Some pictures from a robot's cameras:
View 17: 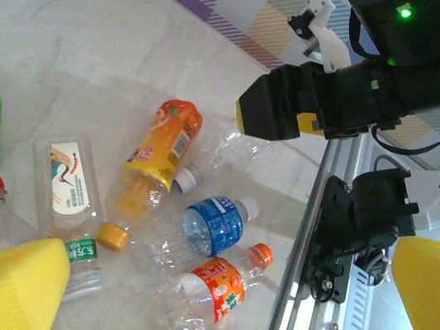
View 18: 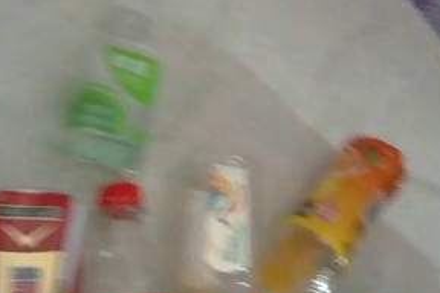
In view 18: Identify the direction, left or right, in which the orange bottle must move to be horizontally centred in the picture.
left
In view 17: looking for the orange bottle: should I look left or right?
left
